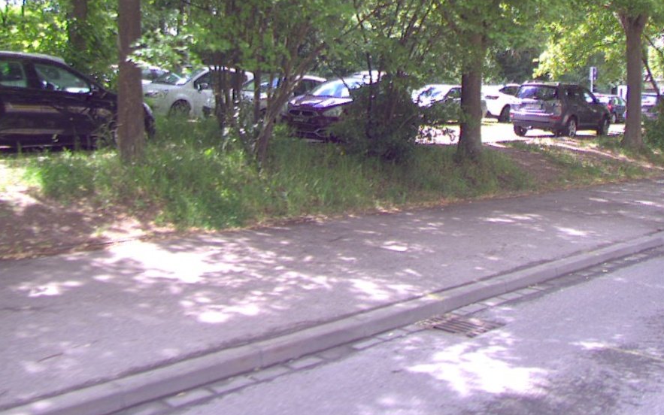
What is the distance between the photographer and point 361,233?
840 centimetres

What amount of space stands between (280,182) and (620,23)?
18899 millimetres

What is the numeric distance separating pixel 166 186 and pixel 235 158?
155 centimetres

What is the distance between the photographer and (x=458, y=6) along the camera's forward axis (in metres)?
8.73

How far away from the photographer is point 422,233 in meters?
8.64

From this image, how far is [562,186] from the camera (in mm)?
14112

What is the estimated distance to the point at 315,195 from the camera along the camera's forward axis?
9.85 m

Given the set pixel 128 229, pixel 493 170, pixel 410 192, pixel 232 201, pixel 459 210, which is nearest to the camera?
pixel 128 229

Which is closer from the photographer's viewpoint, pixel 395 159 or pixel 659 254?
pixel 659 254

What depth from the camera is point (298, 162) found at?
1125 centimetres

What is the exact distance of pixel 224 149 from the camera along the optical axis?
1030cm

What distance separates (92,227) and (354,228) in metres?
2.93

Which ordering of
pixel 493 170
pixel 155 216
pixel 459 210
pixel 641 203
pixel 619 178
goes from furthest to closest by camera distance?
pixel 619 178 > pixel 493 170 > pixel 641 203 > pixel 459 210 > pixel 155 216

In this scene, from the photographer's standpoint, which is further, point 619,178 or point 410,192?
point 619,178

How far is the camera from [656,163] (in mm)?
19290

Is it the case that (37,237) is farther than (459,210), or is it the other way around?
(459,210)

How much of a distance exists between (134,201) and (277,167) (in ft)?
8.42

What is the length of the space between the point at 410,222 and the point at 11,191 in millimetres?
4611

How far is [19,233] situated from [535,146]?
13972 mm

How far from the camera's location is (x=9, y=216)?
7.15 metres

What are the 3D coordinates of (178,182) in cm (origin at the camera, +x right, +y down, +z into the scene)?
(-184, -28, 883)

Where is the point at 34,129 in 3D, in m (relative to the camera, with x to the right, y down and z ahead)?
(-4.21, -1.05, 10.28)

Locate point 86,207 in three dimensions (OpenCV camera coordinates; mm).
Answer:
(-2599, 3, 7794)
